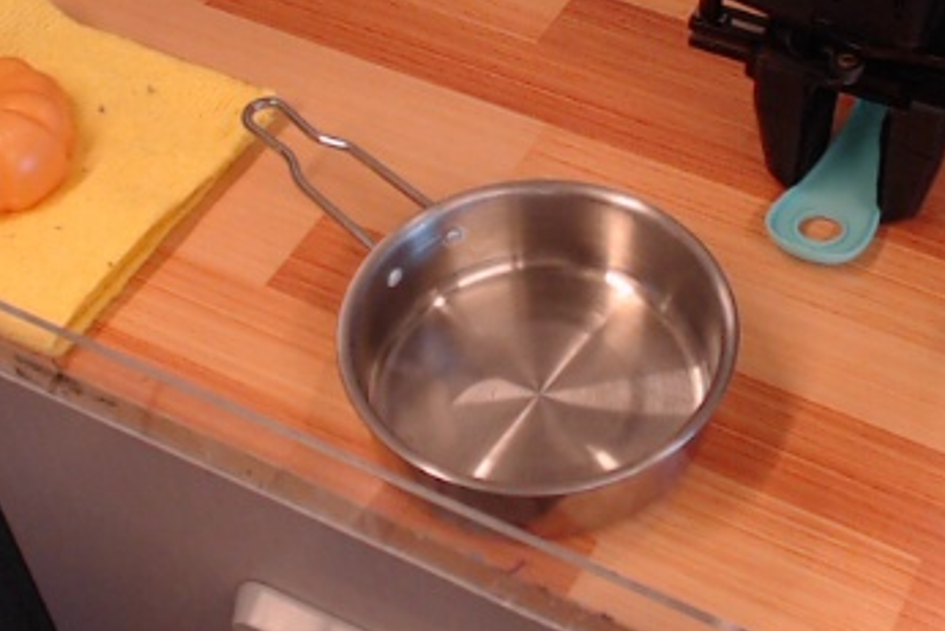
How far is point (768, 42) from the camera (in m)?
0.443
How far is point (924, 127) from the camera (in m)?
0.430
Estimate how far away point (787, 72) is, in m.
0.440
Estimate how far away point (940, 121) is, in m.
0.425
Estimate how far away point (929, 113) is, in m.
0.426
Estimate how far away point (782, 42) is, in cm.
44.3
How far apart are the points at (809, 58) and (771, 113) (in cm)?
2.0
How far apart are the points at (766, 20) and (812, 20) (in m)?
0.020
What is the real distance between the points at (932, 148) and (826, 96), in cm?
5.0
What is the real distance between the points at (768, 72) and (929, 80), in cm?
4.2
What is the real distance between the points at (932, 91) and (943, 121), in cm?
0.9
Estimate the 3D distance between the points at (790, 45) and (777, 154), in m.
0.038
